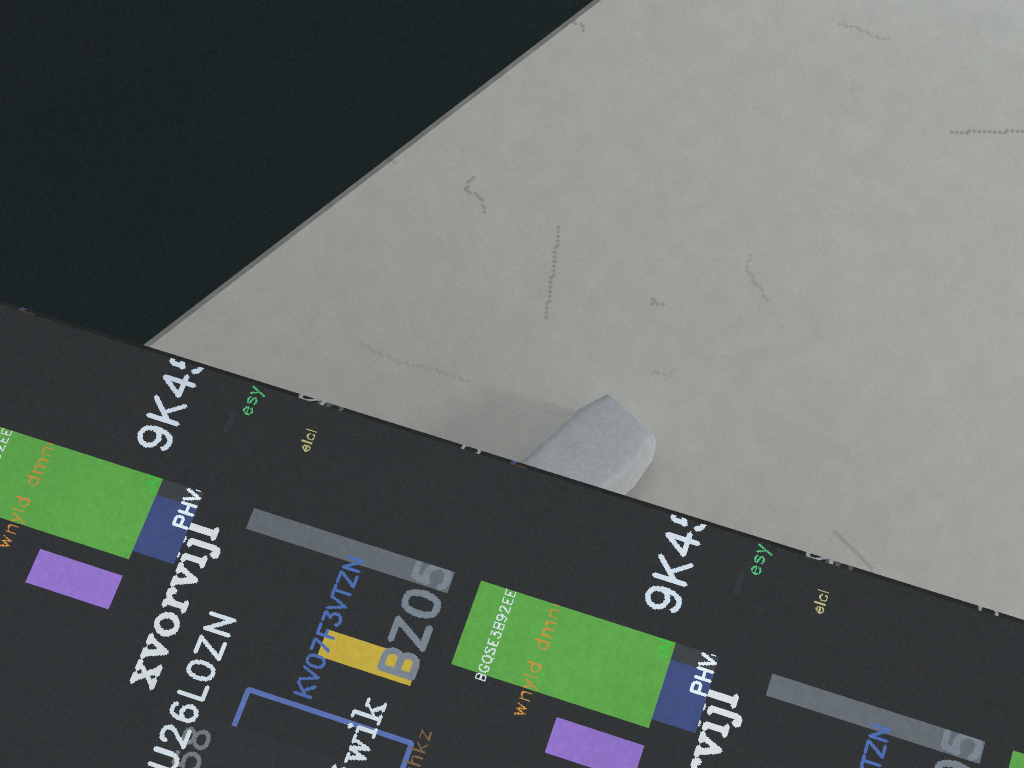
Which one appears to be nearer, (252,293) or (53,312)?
(252,293)

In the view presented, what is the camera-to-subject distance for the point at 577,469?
1.374ft

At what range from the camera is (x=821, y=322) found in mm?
447

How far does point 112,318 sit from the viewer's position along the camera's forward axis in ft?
3.029

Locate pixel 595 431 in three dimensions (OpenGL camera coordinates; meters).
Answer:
(0.015, -0.009, -0.422)

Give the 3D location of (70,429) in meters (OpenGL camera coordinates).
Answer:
(-0.049, -0.005, -0.257)

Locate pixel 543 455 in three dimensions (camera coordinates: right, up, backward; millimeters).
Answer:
(6, -13, -420)

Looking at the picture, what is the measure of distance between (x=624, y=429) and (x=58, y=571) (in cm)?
18.6

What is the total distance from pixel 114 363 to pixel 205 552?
25mm

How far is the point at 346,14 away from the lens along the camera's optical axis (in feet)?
2.887

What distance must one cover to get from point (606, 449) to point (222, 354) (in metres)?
0.078

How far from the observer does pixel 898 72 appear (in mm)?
470

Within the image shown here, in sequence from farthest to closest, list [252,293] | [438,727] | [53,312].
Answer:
[53,312]
[252,293]
[438,727]

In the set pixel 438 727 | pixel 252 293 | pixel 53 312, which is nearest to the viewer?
pixel 438 727

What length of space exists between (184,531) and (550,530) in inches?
1.57

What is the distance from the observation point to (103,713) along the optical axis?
0.244 meters

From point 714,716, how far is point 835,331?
0.211 meters

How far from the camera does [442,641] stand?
248 millimetres

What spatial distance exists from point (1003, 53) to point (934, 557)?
11.1cm

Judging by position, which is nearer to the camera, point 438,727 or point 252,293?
point 438,727

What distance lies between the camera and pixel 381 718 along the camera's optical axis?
9.61 inches

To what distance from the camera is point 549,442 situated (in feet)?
1.382

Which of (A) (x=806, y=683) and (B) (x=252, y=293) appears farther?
(B) (x=252, y=293)
